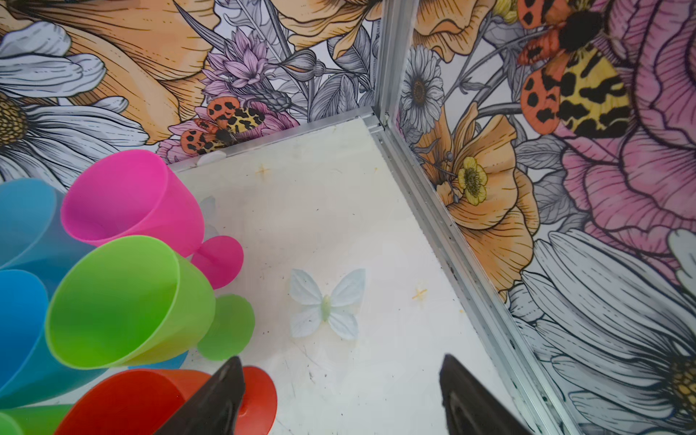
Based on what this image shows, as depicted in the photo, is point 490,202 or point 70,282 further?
point 490,202

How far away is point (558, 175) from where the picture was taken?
0.233 metres

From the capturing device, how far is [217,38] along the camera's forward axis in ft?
1.072

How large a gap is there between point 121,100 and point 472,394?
1.615ft

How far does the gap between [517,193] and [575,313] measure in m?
0.133

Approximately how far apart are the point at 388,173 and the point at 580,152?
0.764 feet

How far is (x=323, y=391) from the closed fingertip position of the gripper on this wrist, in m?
0.221

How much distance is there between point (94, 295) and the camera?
184mm

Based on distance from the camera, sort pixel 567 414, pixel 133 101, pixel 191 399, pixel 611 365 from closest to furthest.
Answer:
1. pixel 191 399
2. pixel 611 365
3. pixel 567 414
4. pixel 133 101

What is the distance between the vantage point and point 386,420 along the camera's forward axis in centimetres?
26.5

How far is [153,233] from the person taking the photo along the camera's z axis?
0.200 metres

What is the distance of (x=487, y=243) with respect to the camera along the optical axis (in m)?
0.354

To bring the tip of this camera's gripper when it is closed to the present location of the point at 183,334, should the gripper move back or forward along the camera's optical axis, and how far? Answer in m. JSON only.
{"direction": "forward", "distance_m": 0.086}

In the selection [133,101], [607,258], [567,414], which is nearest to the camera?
[607,258]

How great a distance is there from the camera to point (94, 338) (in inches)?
6.93

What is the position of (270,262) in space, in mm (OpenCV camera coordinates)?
(-99, 43, 345)

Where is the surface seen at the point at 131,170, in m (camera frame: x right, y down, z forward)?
(-0.195, -0.053, 0.227)

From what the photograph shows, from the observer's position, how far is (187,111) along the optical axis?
0.387 meters

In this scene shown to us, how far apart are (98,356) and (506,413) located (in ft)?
0.772

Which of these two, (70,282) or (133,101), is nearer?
(70,282)

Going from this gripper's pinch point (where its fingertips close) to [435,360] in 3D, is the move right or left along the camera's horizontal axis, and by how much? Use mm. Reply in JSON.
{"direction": "right", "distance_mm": 113}

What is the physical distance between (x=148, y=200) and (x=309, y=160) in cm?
23.7

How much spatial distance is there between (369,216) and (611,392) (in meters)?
0.314

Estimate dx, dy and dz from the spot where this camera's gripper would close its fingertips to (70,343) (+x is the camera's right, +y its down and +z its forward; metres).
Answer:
(-0.178, 0.019, 0.066)

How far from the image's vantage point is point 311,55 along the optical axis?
387 mm

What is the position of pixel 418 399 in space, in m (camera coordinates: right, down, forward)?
(0.087, 0.177, 0.273)
